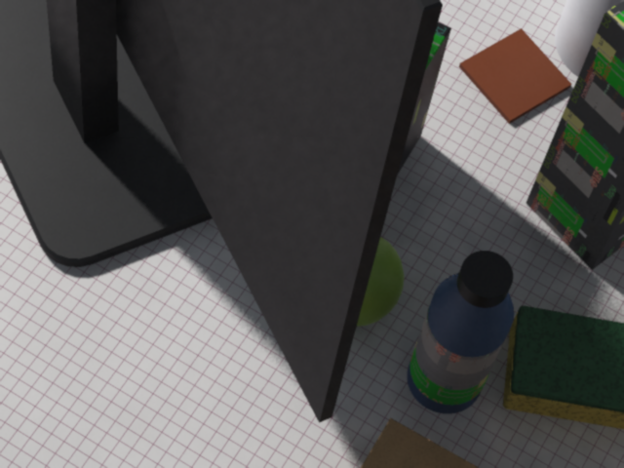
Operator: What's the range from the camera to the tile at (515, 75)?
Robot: About 115.6cm.
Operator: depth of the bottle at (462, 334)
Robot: It's about 93.7cm away.
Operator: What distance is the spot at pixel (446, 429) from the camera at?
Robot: 102.5cm from the camera.
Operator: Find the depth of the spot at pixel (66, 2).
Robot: Roughly 97.7cm from the viewpoint.
